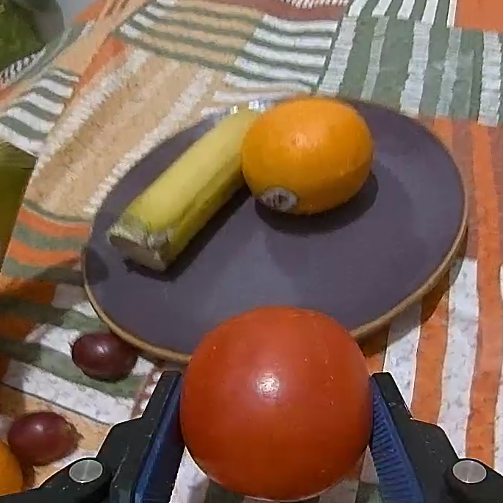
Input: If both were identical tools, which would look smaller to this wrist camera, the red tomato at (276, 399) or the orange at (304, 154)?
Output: The orange.
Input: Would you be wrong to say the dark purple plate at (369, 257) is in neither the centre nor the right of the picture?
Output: Yes.
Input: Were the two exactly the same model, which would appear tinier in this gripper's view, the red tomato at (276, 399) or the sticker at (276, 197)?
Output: The sticker.
